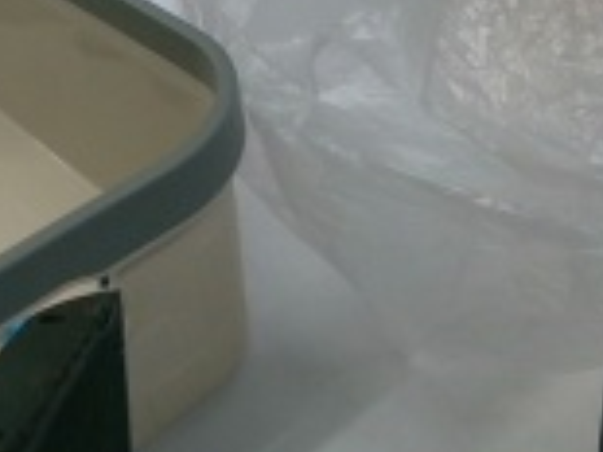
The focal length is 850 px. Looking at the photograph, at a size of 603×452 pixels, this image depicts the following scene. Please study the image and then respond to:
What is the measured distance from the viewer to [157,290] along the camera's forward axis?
7.66 inches

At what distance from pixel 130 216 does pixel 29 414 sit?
104 mm

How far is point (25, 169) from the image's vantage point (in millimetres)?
318

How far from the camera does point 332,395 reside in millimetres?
238

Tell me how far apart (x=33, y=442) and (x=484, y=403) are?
0.181 m

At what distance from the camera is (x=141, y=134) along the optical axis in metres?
0.255

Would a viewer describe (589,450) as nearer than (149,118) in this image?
Yes

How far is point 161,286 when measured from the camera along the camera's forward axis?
19.5 cm

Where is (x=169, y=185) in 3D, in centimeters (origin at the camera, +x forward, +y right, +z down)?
(17.8, -2.8, -0.8)

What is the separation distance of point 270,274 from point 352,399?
0.055 m

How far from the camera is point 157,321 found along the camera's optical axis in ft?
0.660

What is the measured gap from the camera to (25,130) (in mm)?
333

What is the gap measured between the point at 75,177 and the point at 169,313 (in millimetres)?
125

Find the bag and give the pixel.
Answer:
[566, 79]

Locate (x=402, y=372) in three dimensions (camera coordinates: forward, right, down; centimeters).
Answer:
(24.1, 2.9, 4.2)

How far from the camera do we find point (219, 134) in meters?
0.185
